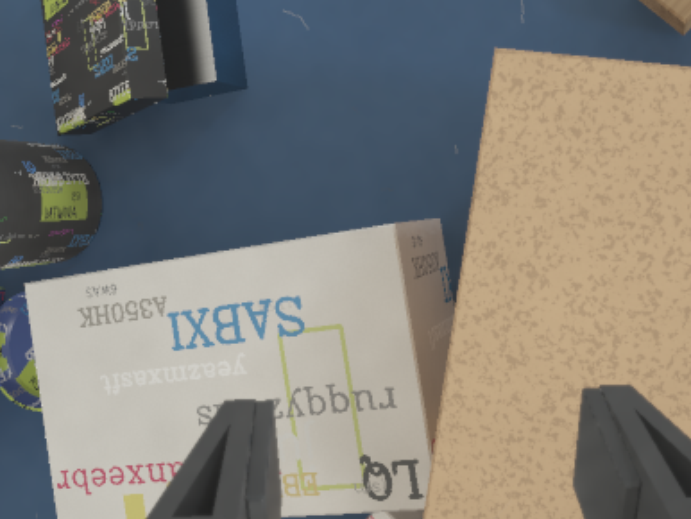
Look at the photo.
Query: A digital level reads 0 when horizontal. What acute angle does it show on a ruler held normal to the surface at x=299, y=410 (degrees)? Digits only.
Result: 90
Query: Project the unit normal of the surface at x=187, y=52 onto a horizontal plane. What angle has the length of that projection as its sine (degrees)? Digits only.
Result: 0
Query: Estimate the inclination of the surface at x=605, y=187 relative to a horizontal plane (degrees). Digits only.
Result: 0
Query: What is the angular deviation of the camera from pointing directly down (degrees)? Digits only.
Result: 20
